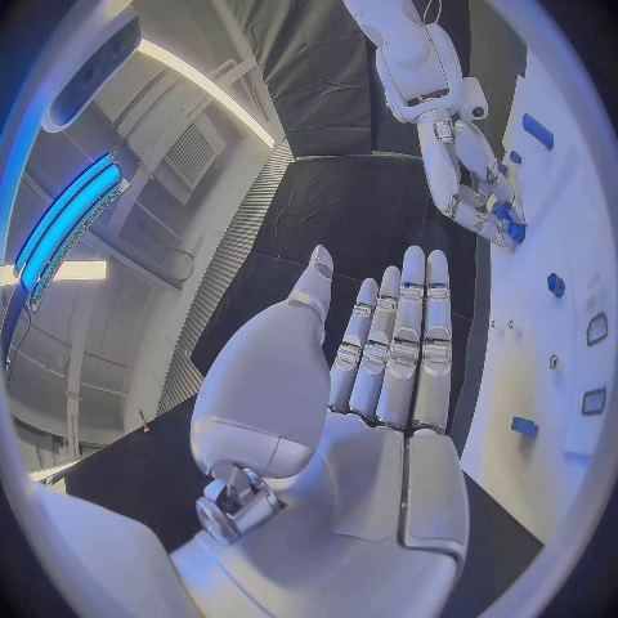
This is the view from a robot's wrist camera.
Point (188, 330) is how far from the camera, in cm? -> 123 cm
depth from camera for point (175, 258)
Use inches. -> 61 in
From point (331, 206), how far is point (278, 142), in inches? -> 59 in
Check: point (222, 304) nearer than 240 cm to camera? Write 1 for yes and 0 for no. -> 1
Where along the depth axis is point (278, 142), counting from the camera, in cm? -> 176 cm
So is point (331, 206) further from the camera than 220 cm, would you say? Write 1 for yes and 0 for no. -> 0
